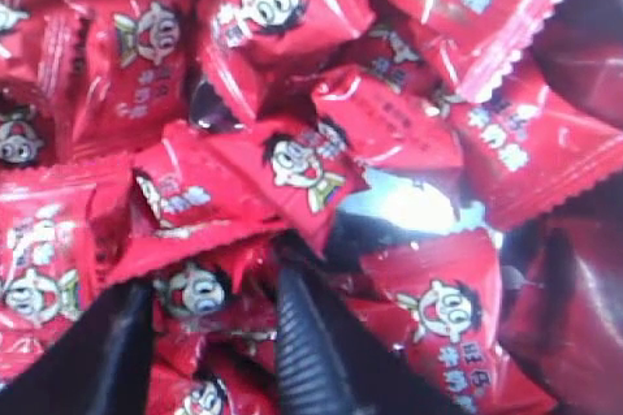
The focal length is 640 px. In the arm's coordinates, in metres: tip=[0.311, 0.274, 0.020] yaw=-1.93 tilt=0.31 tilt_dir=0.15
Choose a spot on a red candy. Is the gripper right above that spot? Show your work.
Red candy: at (535, 151)
Going straight down, the gripper lands at: (215, 308)
Error right in the image: about 0.058 m
Error up in the image: about 0.029 m
Image right, in the arm's axes = (cos(yaw), sin(yaw)) = (cos(-1.93), sin(-1.93)) = (-0.352, -0.936)
Image up, in the arm's axes = (-sin(yaw), cos(yaw)) = (0.936, -0.352)
Move = error right * image right + error up * image up = 0.058 * (-0.352, -0.936) + 0.029 * (0.936, -0.352) = (0.007, -0.064) m
Target = tip + move = (0.311, 0.274) + (0.007, -0.064) = (0.318, 0.210) m
Distance to move = sqrt(0.007^2 + (-0.064)^2) = 0.064 m
Lined up (within 0.02 m)? 0.064 >= 0.02, so no
